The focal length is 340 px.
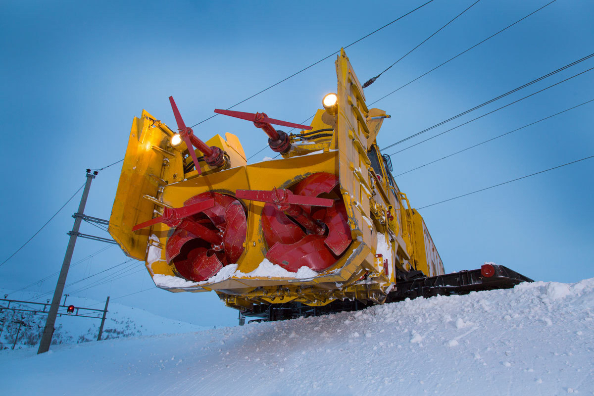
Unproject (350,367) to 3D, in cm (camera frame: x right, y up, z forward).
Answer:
(56, -180, 360)

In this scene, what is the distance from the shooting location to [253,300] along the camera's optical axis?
5.36 metres

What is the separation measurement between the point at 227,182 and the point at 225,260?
3.57ft

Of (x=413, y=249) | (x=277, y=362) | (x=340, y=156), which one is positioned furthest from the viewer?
(x=413, y=249)

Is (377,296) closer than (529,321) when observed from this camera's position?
No

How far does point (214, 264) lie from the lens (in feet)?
15.1

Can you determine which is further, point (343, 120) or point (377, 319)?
point (377, 319)

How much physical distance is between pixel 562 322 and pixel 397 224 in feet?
7.59

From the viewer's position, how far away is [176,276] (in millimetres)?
4547

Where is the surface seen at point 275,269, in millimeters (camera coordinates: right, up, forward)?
(-235, -792, 3783)

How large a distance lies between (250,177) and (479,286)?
13.9 feet

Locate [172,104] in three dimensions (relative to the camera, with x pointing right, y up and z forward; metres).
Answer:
(-1.55, 1.16, 4.21)

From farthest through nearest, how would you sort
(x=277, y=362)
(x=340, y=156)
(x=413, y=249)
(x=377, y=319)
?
(x=413, y=249)
(x=377, y=319)
(x=277, y=362)
(x=340, y=156)

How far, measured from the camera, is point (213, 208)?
4.64 meters

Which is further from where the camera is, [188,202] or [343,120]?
[188,202]

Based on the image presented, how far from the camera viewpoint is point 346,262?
340cm

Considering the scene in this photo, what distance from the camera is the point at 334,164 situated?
3932 millimetres

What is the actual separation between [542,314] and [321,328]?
9.77 ft

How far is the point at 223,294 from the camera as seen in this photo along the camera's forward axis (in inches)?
208

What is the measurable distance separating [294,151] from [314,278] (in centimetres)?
187

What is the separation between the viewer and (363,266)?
382 centimetres

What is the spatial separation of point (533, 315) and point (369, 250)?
220 centimetres

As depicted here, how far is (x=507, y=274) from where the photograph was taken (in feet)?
17.9
